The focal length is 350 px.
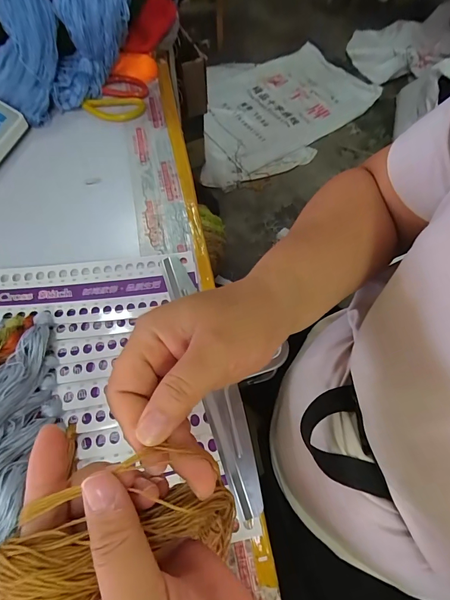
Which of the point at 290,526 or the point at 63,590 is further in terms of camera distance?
the point at 290,526

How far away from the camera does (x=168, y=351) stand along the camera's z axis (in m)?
0.187

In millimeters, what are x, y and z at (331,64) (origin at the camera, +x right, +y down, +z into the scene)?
(494, -1097, 1676)

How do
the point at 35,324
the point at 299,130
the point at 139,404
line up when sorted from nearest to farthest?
the point at 139,404 < the point at 35,324 < the point at 299,130

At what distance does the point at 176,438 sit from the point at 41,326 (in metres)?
0.266

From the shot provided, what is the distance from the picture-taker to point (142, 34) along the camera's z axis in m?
0.584

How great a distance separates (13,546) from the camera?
0.139 metres

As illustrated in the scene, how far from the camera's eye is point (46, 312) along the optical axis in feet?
1.270

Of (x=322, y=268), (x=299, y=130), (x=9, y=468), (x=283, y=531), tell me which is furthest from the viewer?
(x=299, y=130)

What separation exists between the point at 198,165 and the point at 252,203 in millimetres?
241

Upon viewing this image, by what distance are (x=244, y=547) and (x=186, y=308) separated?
24.5 centimetres

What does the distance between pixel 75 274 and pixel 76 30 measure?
0.375m

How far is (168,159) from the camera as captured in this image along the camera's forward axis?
53.0 cm

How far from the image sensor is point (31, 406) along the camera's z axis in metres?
0.337

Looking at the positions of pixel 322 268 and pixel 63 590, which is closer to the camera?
pixel 63 590

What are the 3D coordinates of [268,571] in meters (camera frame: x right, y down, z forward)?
(0.037, 0.235, 0.296)

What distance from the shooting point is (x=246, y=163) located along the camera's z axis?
4.433 feet

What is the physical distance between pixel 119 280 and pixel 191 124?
898 mm

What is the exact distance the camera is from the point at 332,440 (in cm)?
30.7

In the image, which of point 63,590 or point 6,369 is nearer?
point 63,590

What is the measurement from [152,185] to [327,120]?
4.294 feet

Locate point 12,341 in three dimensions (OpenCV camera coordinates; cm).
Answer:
(-21.9, 4.3, 35.5)

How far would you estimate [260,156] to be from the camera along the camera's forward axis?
137.6 centimetres
